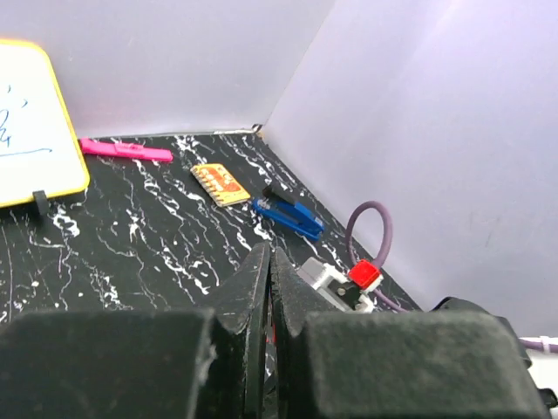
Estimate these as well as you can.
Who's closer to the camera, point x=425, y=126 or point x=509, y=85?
point x=509, y=85
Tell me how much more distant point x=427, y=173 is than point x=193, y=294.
0.235m
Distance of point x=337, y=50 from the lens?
0.790m
